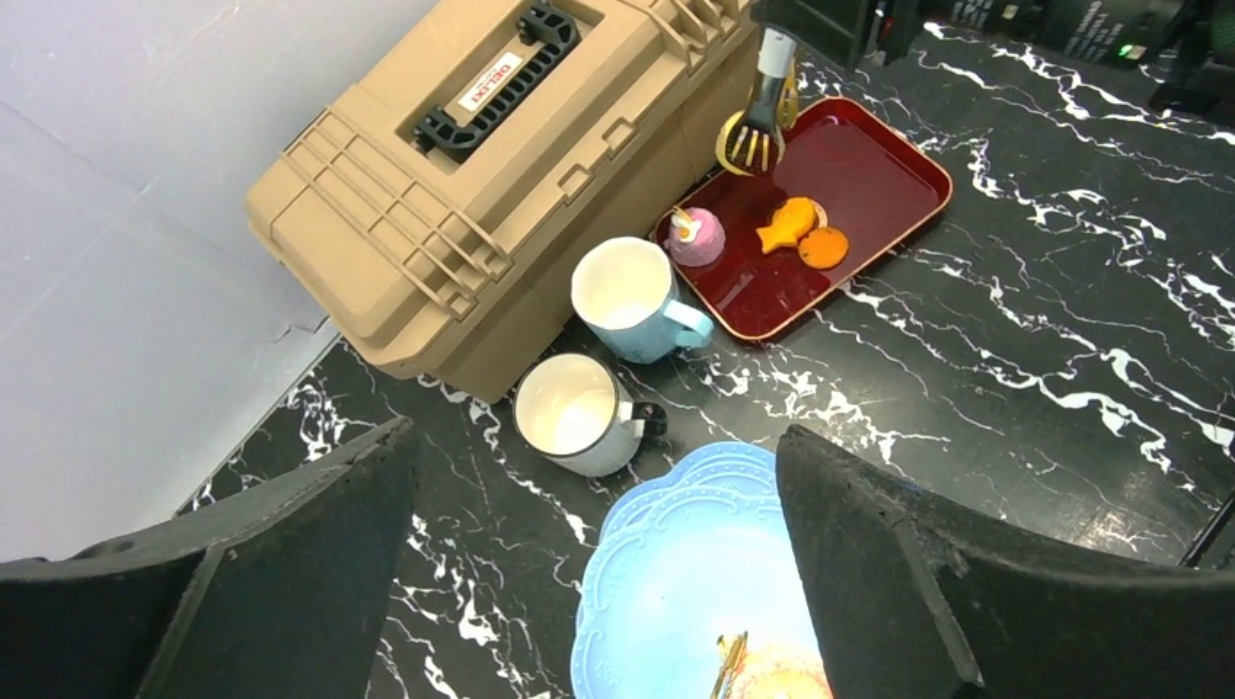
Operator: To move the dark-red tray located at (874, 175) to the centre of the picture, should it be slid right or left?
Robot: Left.
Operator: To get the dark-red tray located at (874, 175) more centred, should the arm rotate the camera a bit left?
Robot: No.
